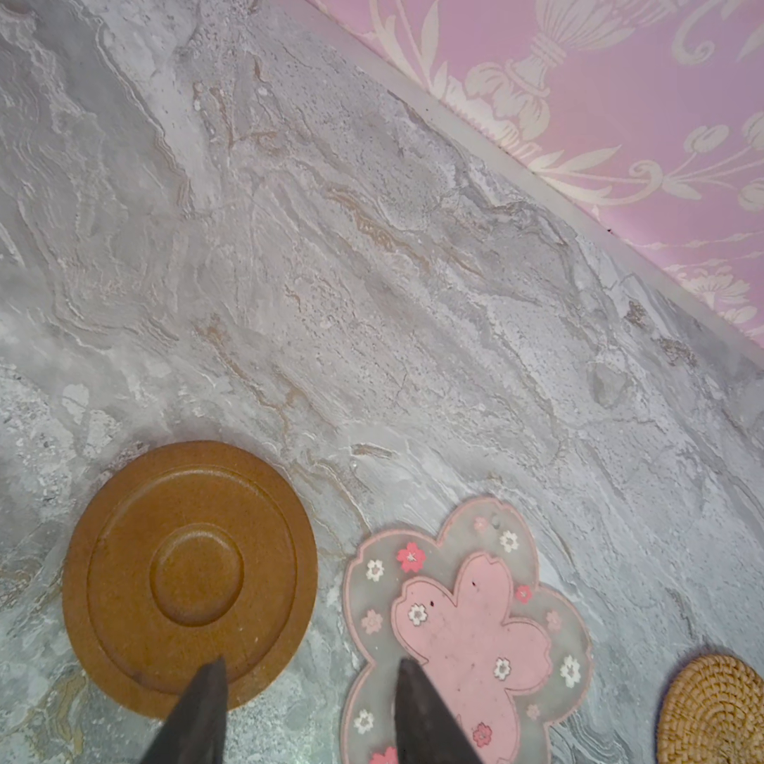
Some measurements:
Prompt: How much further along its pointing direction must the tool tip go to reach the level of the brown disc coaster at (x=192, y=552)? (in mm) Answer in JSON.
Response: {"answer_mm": 102}

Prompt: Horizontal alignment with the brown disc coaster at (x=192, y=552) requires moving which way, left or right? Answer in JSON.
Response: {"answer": "left"}

